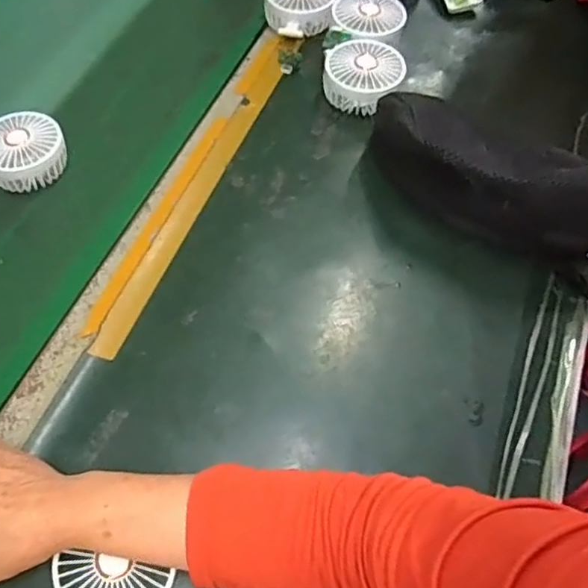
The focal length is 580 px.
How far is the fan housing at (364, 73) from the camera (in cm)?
66.5
